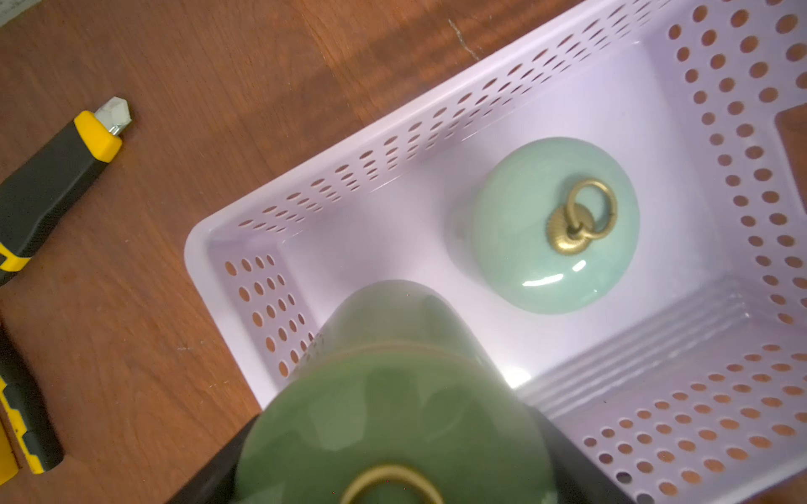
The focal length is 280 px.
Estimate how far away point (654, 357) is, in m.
0.23
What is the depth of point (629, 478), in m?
0.18
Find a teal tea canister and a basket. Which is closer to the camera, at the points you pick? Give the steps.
Teal tea canister: pixel (556, 208), depth ≈ 13.1 cm
Basket: pixel (665, 375), depth ≈ 22.4 cm
Compare the depths: 13.1 < 22.4
Closer: teal tea canister
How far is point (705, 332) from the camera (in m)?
0.23
